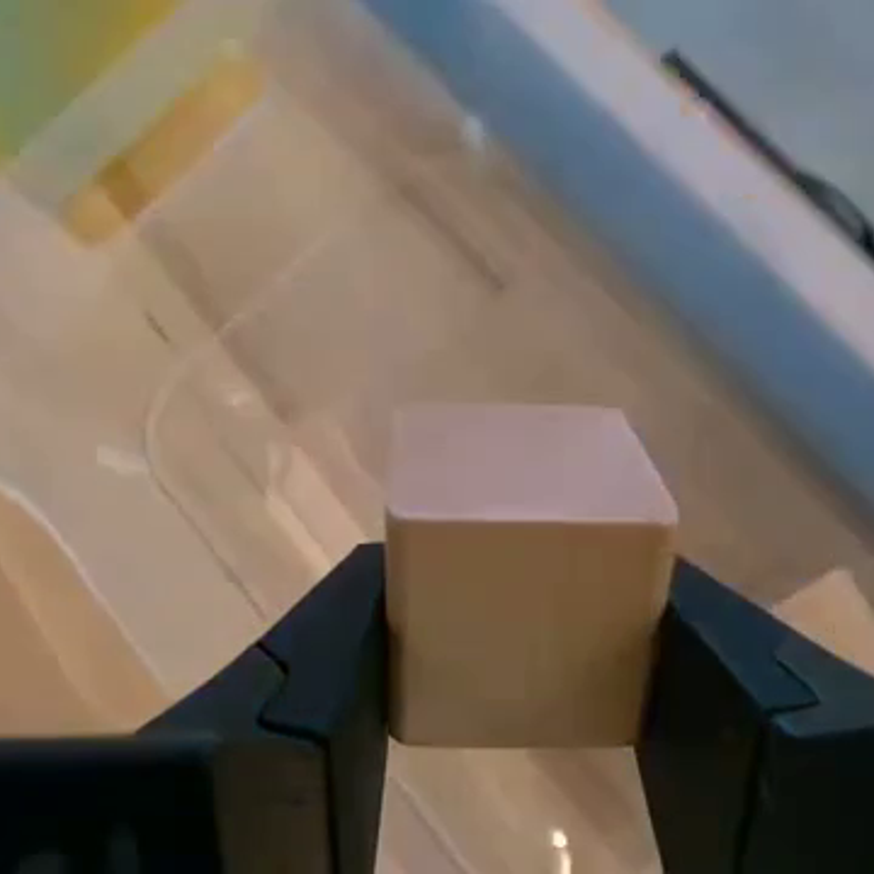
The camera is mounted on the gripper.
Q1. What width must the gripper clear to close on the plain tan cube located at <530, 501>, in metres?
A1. Somewhere near 0.029 m.

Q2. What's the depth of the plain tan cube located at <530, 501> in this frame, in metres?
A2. That's 0.082 m.

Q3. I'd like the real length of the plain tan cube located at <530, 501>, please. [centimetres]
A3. around 4.3 cm

